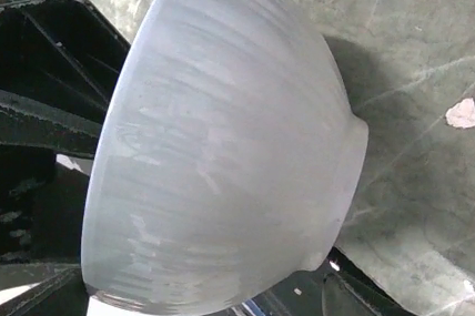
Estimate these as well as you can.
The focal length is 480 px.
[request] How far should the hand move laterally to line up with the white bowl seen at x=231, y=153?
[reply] right: 0.7 cm
